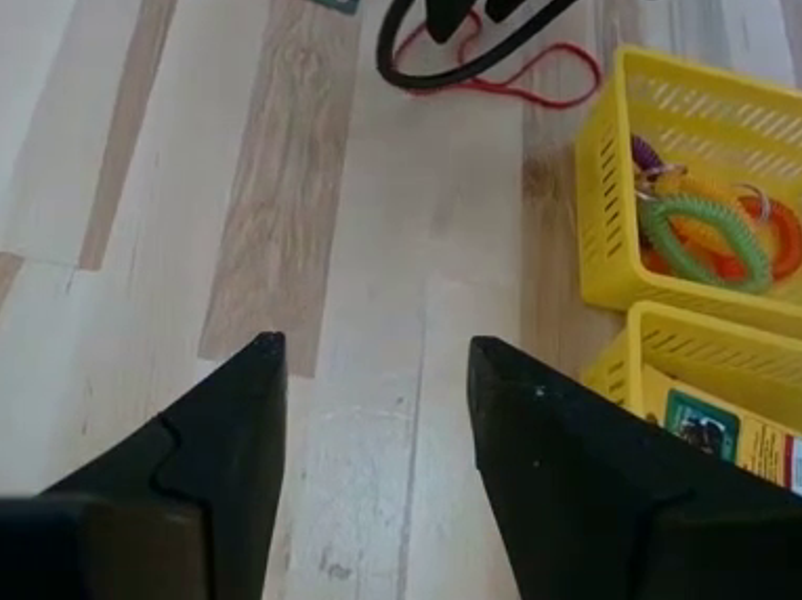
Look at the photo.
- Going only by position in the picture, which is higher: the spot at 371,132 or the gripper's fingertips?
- In the picture, the spot at 371,132 appears higher than the gripper's fingertips.
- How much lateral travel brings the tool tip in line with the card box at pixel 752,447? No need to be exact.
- Something like 162mm right.
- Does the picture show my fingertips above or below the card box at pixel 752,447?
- The fingertips appear above the card box at pixel 752,447 in the picture.
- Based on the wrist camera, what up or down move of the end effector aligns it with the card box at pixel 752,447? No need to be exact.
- 113mm down in the wrist view.
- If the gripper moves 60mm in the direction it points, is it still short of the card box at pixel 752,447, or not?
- Yes
